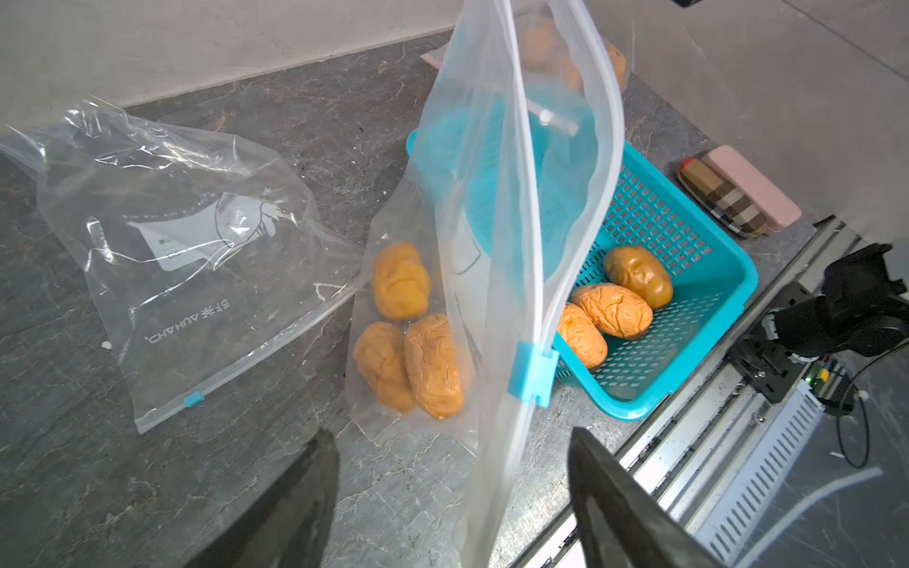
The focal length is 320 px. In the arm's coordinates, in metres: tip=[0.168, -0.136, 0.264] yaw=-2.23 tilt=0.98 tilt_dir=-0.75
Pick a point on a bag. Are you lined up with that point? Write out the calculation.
Bag: at (181, 214)
Where the gripper would land if lowered vertically: (419, 458)
Error right in the image ~ -0.291 m
Error up in the image ~ 0.235 m
Image right, in the arm's axes = (cos(yaw), sin(yaw)) = (cos(-2.23), sin(-2.23)) = (-0.612, -0.790)
Image up, in the arm's axes = (-sin(yaw), cos(yaw)) = (0.790, -0.612)
Move = error right * image right + error up * image up = -0.291 * (-0.612, -0.790) + 0.235 * (0.790, -0.612) = (0.364, 0.086) m
Goal = tip + move = (0.168, -0.136) + (0.364, 0.086) = (0.532, -0.050) m
Distance to move = sqrt(0.364**2 + 0.086**2) = 0.374 m
Lined up (within 0.02 m)? 0.374 >= 0.02, so no
